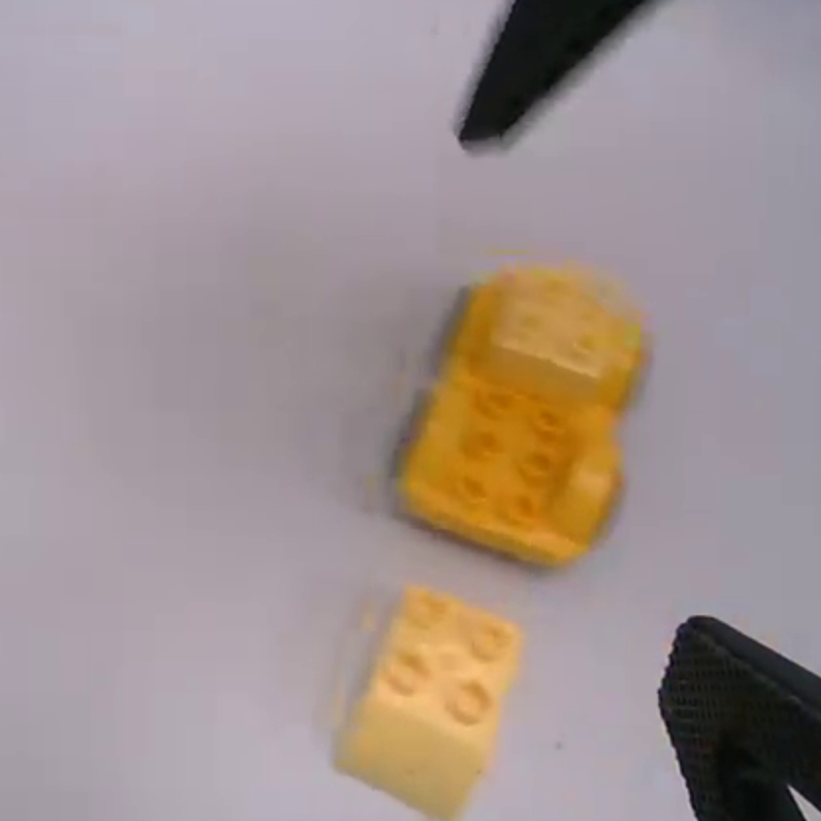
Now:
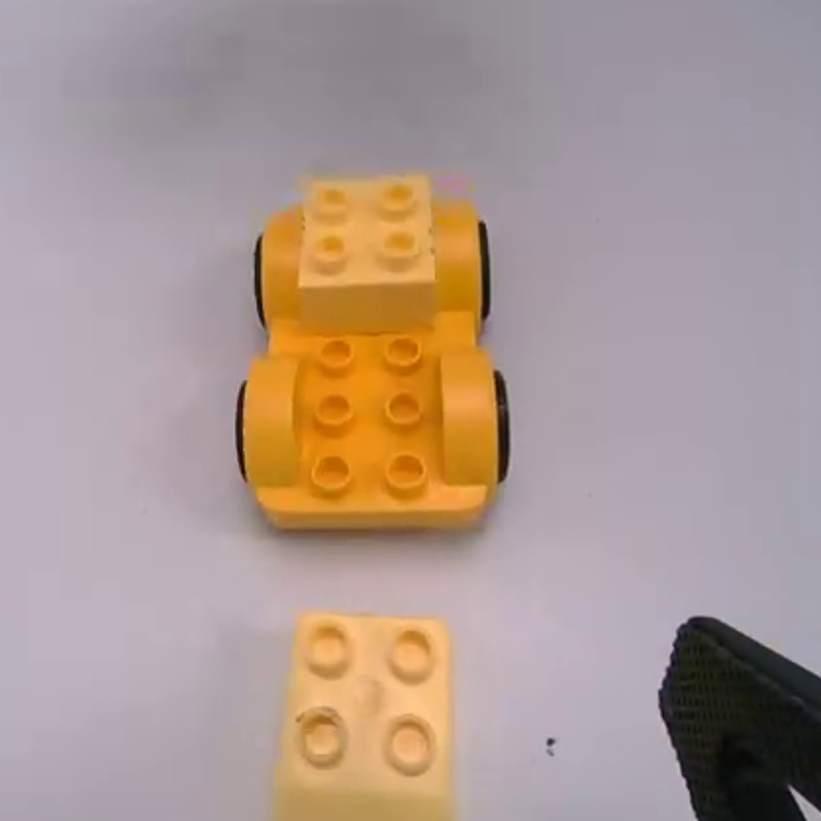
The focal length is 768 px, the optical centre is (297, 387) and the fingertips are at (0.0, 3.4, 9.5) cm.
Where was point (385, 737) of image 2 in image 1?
[453, 690]
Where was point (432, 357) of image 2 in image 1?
[571, 434]
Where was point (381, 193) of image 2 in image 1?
[585, 300]
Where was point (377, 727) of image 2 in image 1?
[449, 681]
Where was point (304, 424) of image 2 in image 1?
[458, 445]
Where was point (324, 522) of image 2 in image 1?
[449, 524]
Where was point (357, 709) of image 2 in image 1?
[438, 663]
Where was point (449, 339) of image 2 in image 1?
[591, 426]
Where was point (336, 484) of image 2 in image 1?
[472, 500]
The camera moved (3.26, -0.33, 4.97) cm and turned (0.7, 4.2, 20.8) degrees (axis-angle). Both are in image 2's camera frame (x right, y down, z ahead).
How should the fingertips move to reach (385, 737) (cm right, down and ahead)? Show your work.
In image 1: (453, 690)
Lens distortion: small
Without the rotation = (453, 690) rotated by (-0.7, -4.2, -20.8) degrees = (494, 631)
Shift in x = 494 - 385 = 109 px
Pixels from centre = 494 - 297 = 197 px
Depth = (focal length * move right - pixels from centre * move ahead) / shift = (768 * 3.26 - 197 * 4.97) / 109 = (2503.68 - 979.09) / 109 = 1524.59 / 109 = 14.0 cm
Right of the camera = (x - centre x) * depth / focal length = (385 - 297) * 14.0 / 768 = 1.6 cm
Down from the camera = (y - centre y) * depth / focal length = (737 - 387) * 14.0 / 768 = 6.4 cm
From the fingertips = (right, down, depth) - fingertips = (1.6, 6.4, 14.0) - (0.0, 3.4, 9.5) = (1.6, 3.0, 4.5) cm
Between the fingers? no
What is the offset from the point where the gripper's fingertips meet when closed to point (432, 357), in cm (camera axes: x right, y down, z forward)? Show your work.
In image 1: (571, 434)
Lens distortion: small
Without the rotation = (571, 434) rotated by (-0.7, -4.2, -20.8) degrees = (511, 354)
Shift in x = 511 - 432 = 79 px
Pixels from centre = 511 - 297 = 214 px
Depth = (focal length * move right - pixels from centre * move ahead) / shift = (768 * 3.26 - 214 * 4.97) / 79 = (2503.68 - 1063.58) / 79 = 1440.1 / 79 = 18.2 cm
Right of the camera = (x - centre x) * depth / focal length = (432 - 297) * 18.2 / 768 = 3.2 cm
Down from the camera = (y - centre y) * depth / focal length = (357 - 387) * 18.2 / 768 = -0.7 cm
From the fingertips = (right, down, depth) - fingertips = (3.2, -0.7, 18.2) - (0.0, 3.4, 9.5) = (3.2, -4.1, 8.7) cm
Between the fingers? no
